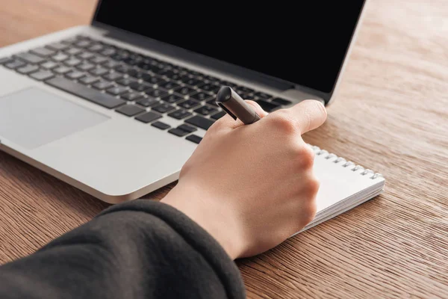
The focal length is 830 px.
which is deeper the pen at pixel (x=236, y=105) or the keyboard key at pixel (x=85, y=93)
The keyboard key.
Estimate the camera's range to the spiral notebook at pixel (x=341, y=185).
About 68.7 cm.
